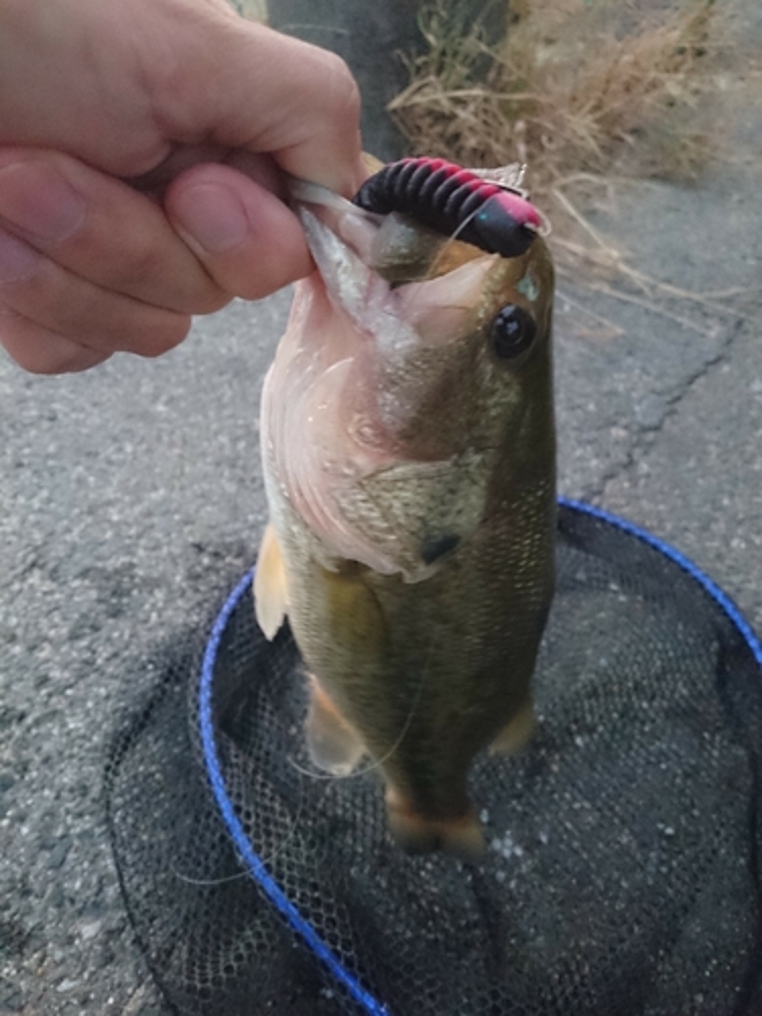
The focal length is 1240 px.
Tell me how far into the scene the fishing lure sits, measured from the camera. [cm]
34.4 cm.
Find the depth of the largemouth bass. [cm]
44.8 cm.
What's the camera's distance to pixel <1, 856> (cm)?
60.3 cm.
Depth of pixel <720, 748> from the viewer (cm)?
65.0 cm.
